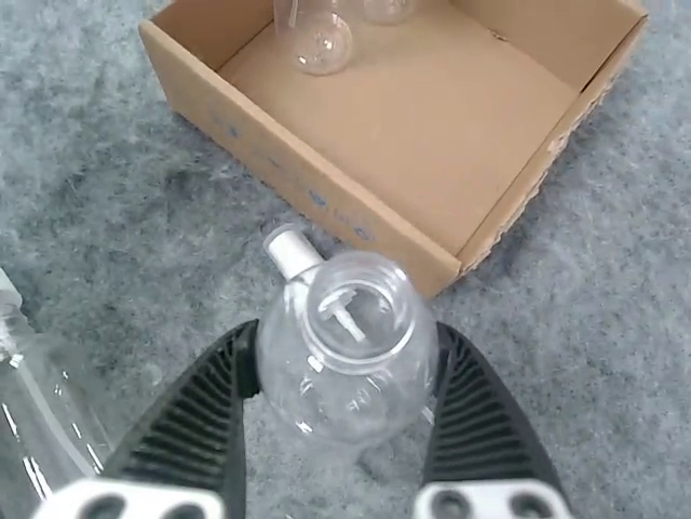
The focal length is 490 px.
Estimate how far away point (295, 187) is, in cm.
20.1
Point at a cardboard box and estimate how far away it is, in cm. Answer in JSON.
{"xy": [416, 151], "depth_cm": 23.9}
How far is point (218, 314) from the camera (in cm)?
20.8
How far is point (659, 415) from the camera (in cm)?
21.2
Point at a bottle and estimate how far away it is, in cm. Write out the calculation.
Location: (349, 348)
Edges: (258, 329), (434, 375)
Apparent size = √((434 - 258)² + (375 - 329)²) = 182 px
Actual size ≈ 4.5 cm
Depth = focal length · actual size / apparent size = 490 · 4.5 / 182 = 12.1 cm
